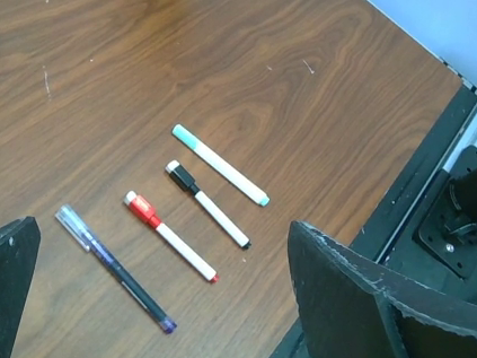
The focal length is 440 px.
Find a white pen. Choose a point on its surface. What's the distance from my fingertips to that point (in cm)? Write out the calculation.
Where the fingertips would meet: at (160, 230), depth ≈ 14.8 cm
White pen: at (179, 175), depth ≈ 43.1 cm
Forward = object depth - fingertip depth = 43.1 - 14.8 = 28.3 cm
Right of the fingertips ≈ 0.3 cm
Down from the fingertips ≈ -0.6 cm
Total distance = sqrt(forward^2 + right^2 + down^2) = sqrt(28.3^2 + 0.3^2 + (-0.6)^2) = 28.3 cm
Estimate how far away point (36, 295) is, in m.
0.348
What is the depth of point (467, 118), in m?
0.637
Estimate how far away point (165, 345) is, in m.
0.358
